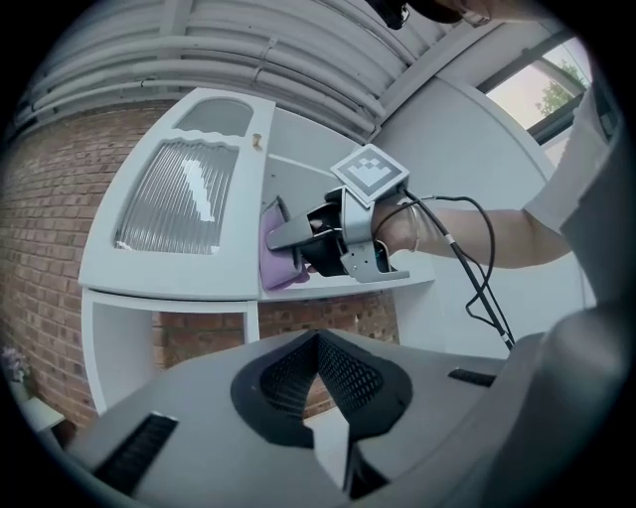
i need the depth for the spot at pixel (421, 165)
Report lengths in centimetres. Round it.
It's about 90 centimetres away.
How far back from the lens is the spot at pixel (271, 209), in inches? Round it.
8 inches.
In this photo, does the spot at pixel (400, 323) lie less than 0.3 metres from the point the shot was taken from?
no
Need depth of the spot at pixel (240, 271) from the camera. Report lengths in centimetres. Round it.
Depth: 20 centimetres.
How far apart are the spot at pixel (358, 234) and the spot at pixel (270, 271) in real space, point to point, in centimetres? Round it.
Around 13 centimetres, point to point.
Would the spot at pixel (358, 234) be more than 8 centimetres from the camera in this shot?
yes
